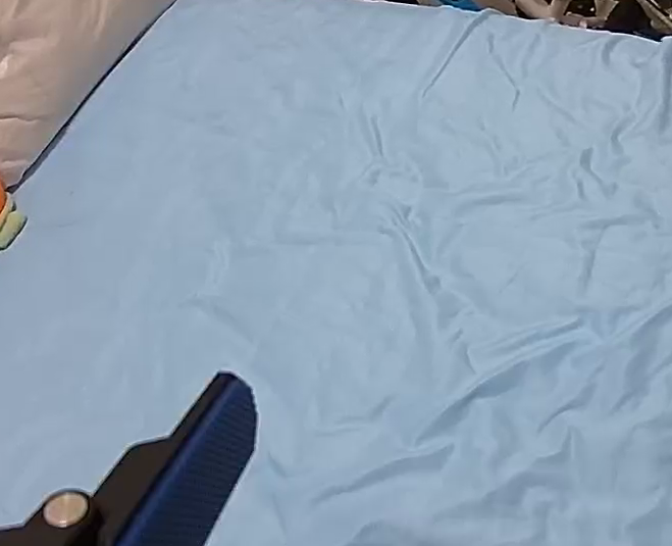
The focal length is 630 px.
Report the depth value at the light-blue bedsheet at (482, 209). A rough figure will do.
It's about 23 inches away.

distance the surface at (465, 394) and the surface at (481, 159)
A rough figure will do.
Best guess: 10 inches.

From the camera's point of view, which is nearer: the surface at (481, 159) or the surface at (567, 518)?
The surface at (567, 518) is the nearer one.

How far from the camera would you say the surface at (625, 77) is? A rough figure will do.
Depth: 26 inches.

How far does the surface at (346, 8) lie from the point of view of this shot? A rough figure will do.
Estimated at 34 inches.

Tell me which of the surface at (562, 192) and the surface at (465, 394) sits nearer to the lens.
That's the surface at (465, 394).

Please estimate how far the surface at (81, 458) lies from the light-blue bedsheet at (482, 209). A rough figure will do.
I'd say 18 inches.

